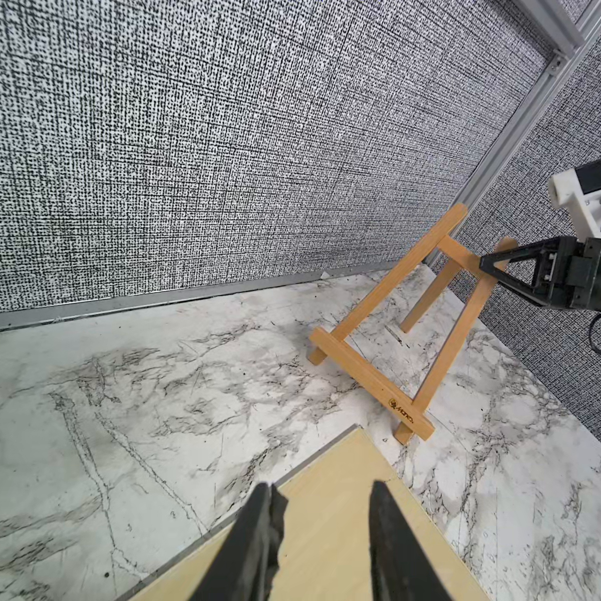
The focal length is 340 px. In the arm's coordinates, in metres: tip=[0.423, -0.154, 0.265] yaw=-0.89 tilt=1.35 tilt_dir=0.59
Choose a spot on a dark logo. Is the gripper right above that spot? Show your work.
Dark logo: pixel (400, 410)
Spot straight below the gripper: below the image
Offset right in the image ≈ 0.197 m
Offset up in the image ≈ 0.196 m
Image right, in the arm's axes = (cos(yaw), sin(yaw)) = (cos(-0.89), sin(-0.89)) = (0.629, -0.777)
Image up, in the arm's axes = (-sin(yaw), cos(yaw)) = (0.777, 0.629)
Move = offset right × image right + offset up × image up = 0.197 × (0.629, -0.777) + 0.196 × (0.777, 0.629) = (0.276, -0.030) m
Target = tip + move = (0.423, -0.154) + (0.276, -0.030) = (0.699, -0.184) m
Length of the move = √(0.276² + (-0.030)²) = 0.278 m
Lined up (within 0.02 m)? 0.278 ≥ 0.02, so no
